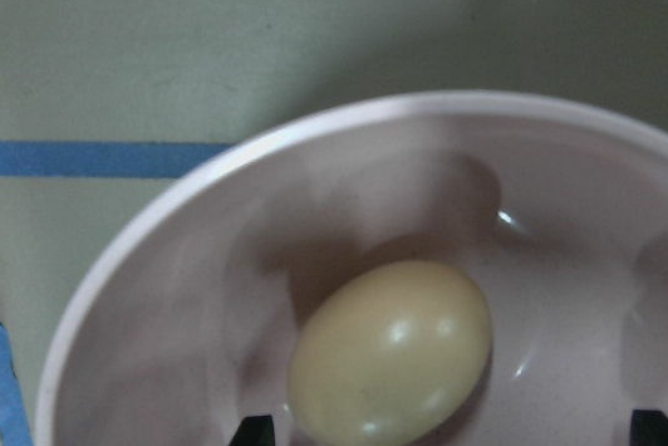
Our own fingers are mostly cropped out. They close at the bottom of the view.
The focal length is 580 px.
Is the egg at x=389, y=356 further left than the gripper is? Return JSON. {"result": true}
